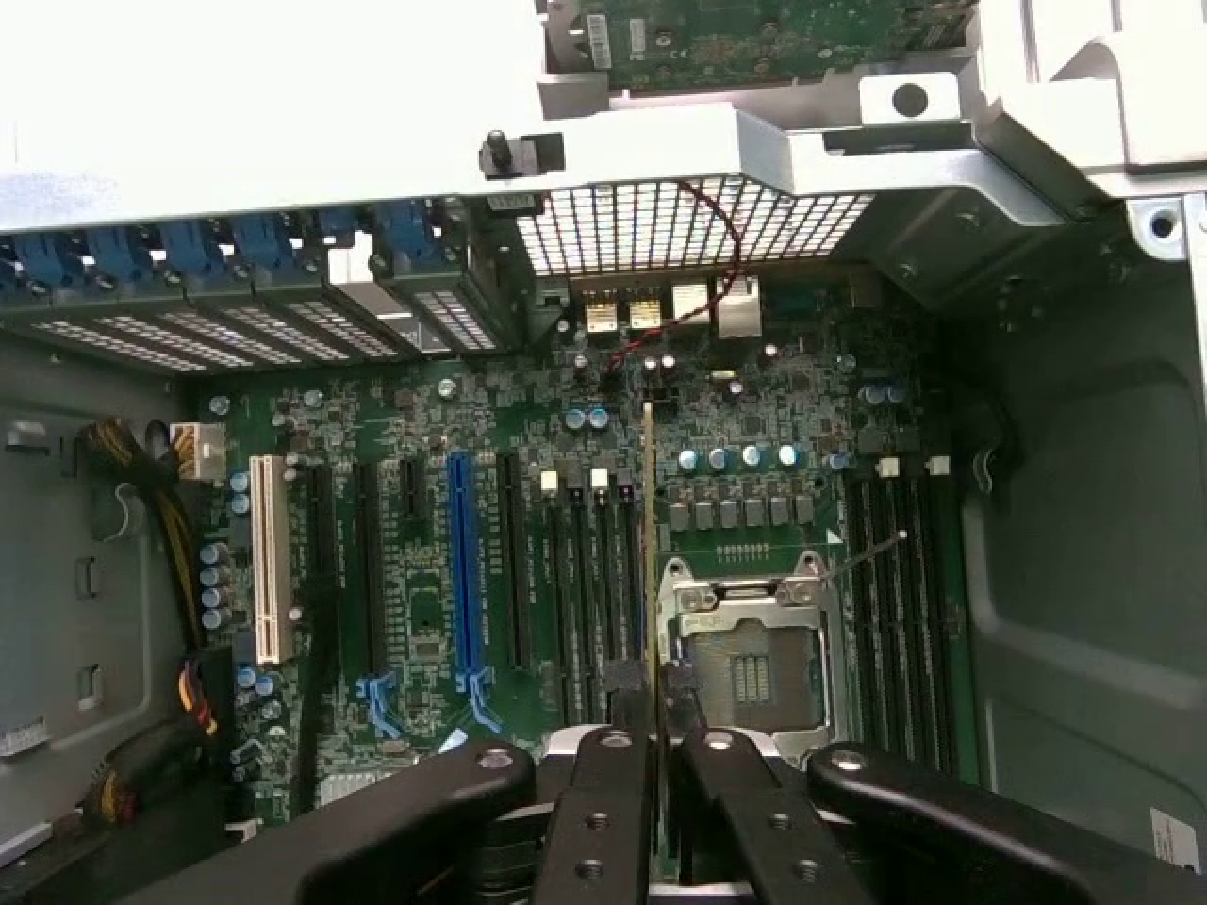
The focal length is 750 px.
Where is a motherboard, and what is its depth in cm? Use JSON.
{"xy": [429, 575], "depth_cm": 31.9}
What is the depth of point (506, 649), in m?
0.315
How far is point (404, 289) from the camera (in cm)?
22.3
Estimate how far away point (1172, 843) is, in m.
0.203
